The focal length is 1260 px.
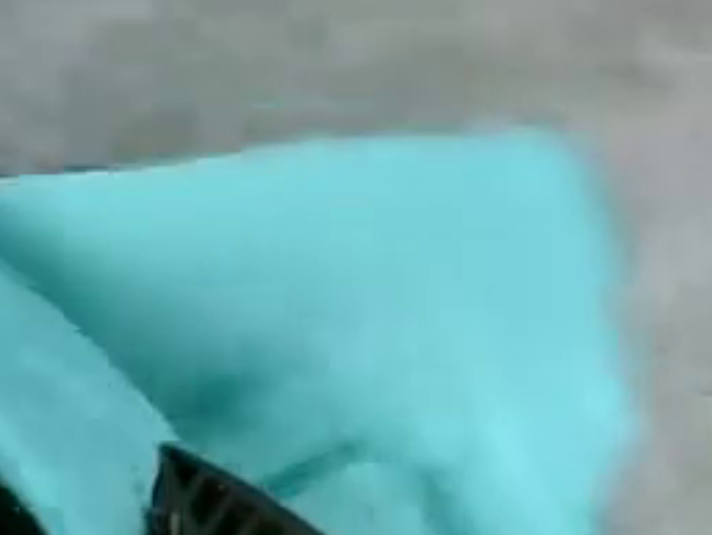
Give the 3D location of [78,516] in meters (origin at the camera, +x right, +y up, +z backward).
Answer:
(-0.025, -0.023, -0.114)

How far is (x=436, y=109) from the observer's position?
215 millimetres

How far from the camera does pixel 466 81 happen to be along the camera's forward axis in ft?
0.711

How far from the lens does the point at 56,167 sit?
19.5 cm

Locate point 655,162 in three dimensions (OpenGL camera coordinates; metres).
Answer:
(0.051, 0.018, -0.229)

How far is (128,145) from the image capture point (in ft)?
0.652

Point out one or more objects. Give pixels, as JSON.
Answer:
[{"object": "teal shirt", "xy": [419, 317]}]

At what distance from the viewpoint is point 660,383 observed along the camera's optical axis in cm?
23.2

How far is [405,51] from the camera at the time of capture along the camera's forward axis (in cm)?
21.3

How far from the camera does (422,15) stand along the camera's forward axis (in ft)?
0.700

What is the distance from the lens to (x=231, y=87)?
8.02 inches
